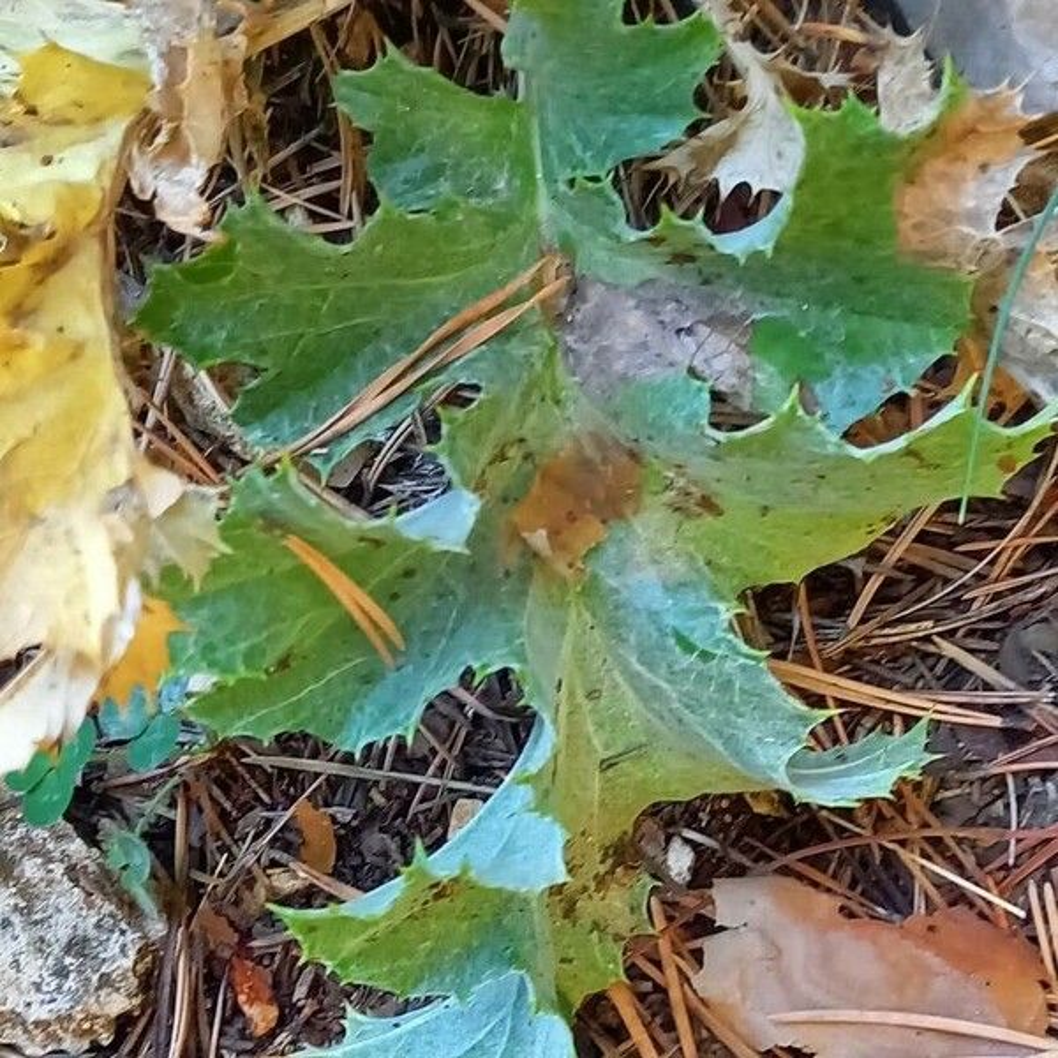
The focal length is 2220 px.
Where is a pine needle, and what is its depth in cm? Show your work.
Location: (351, 600)
Edge pixels: (293, 536), (399, 649)
Size in the image = sqrt((399 - 293)^2 + (649 - 536)^2) = 155 px
Physical size: about 3.2 cm
Distance = focal length * physical size / size in the image = 2220 * 3.2 / 155 = 45.8 cm
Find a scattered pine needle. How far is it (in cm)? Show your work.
Location: (436, 353)
Edge pixels: (291, 452), (552, 265)
Size in the image = sqrt((552 - 291)^2 + (452 - 265)^2) = 321 px
Physical size: about 7.3 cm
Distance = focal length * physical size / size in the image = 2220 * 7.3 / 321 = 50.5 cm
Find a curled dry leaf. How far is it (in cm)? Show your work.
Location: (861, 972)
Edge pixels: (702, 951), (1044, 1000)
Size in the image = sqrt((1044 - 702)^2 + (1000 - 951)^2) = 345 px
Physical size: about 8.0 cm
Distance = focal length * physical size / size in the image = 2220 * 8.0 / 345 = 51.5 cm
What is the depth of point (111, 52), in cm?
49.1
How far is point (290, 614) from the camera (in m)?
0.456
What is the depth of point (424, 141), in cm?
49.1
